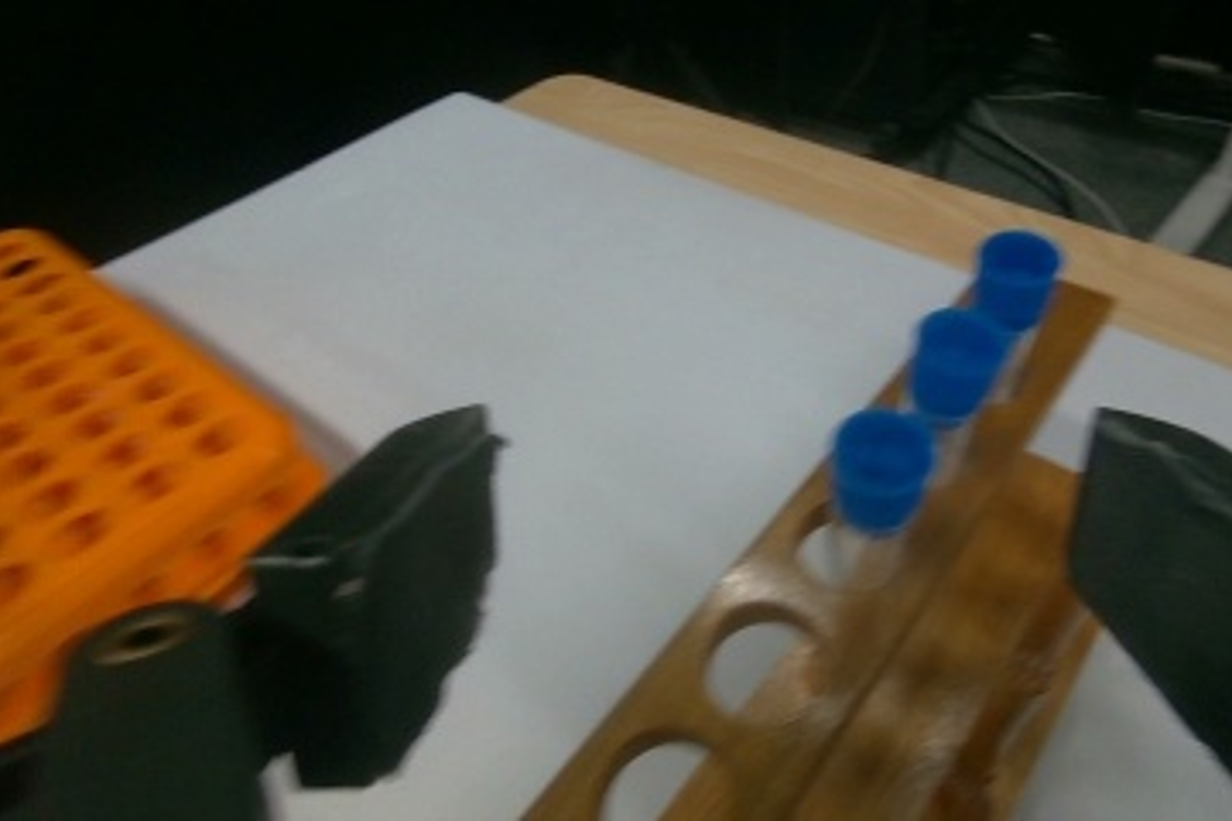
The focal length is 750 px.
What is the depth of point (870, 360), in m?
0.31
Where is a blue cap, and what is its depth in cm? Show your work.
Pixel: (881, 460)
Endpoints: (882, 412), (882, 531)
Apparent size = 531 - 412 = 119 px
Real size: about 1.9 cm
Depth = focal length * real size / apparent size = 750 * 1.9 / 119 = 12.0 cm
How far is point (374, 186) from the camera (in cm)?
45.2
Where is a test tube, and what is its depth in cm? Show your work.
Pixel: (963, 343)
Endpoints: (907, 384), (980, 402)
Apparent size = sqrt((980 - 907)^2 + (402 - 384)^2) = 75 px
Real size: about 1.3 cm
Depth = focal length * real size / apparent size = 750 * 1.3 / 75 = 13.0 cm
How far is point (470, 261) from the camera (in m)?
0.39
